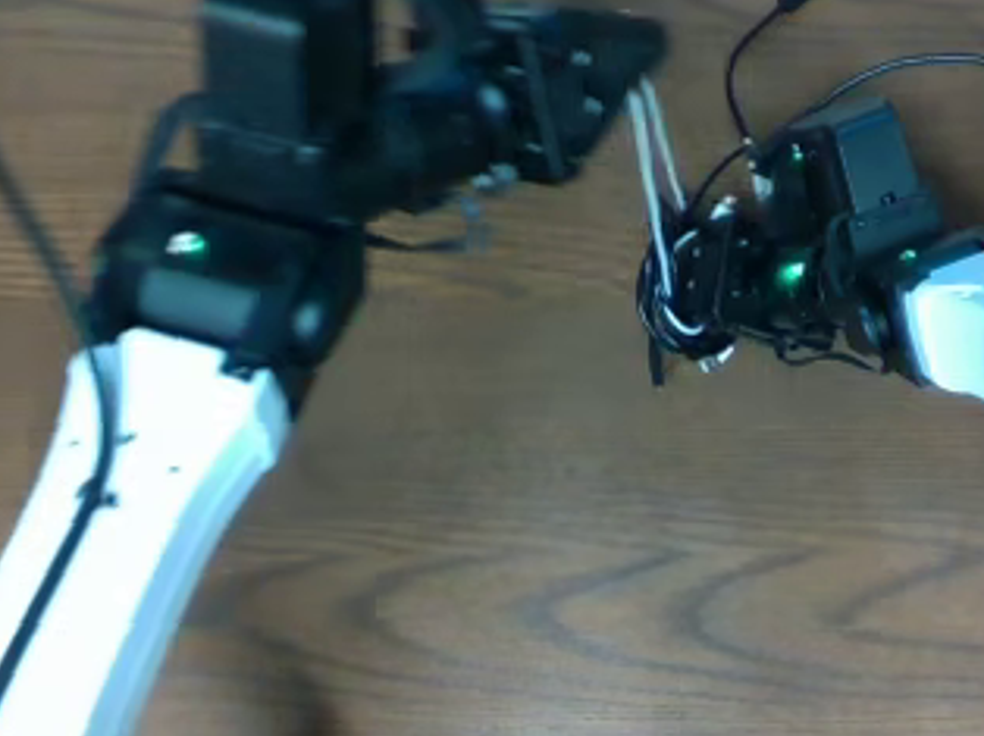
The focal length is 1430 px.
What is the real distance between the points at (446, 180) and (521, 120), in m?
0.039
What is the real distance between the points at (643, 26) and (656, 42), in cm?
1.1
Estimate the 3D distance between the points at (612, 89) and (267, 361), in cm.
22.2
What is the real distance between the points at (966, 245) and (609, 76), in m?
0.207
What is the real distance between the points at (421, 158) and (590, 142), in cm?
8.4
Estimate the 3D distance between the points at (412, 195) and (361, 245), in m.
0.054
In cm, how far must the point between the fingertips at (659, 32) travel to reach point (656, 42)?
1.0
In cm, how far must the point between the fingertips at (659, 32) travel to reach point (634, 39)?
1.3
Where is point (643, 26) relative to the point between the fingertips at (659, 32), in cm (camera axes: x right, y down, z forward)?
-0.8, 0.1, -1.5
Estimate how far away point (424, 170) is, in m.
0.565
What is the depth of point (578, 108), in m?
0.603
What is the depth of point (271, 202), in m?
0.523
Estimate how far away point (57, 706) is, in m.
0.422
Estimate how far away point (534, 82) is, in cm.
55.8
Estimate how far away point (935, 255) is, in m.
0.717
